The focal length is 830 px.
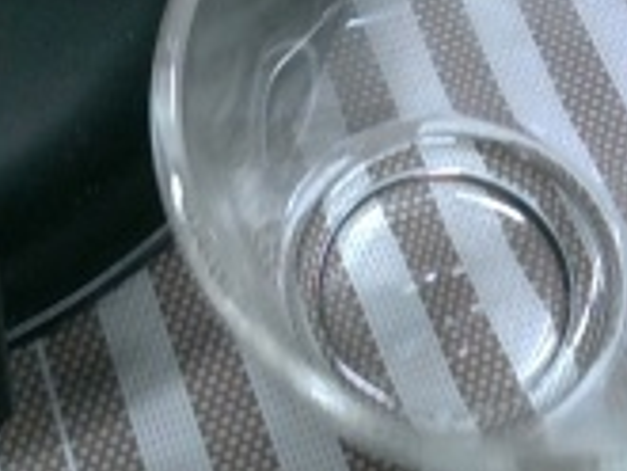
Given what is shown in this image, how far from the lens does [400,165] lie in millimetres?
164

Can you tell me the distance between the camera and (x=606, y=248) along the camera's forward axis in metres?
0.153

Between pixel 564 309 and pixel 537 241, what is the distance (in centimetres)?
1.4

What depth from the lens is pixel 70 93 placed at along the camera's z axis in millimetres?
162

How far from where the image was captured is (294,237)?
0.510 ft

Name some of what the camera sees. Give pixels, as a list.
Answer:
- clear glass (545,127)

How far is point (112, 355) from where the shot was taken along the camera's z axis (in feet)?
0.506

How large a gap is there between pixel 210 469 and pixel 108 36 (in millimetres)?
87

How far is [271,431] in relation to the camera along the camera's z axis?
149mm

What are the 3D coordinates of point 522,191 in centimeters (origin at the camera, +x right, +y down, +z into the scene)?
(4.1, -0.9, 16.1)

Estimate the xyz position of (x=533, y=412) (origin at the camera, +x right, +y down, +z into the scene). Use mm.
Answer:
(40, 32, 149)

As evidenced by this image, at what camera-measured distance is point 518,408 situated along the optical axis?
0.490ft

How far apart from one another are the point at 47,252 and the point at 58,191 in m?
0.014

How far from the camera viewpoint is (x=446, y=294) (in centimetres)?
15.6

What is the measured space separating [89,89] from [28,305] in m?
0.049
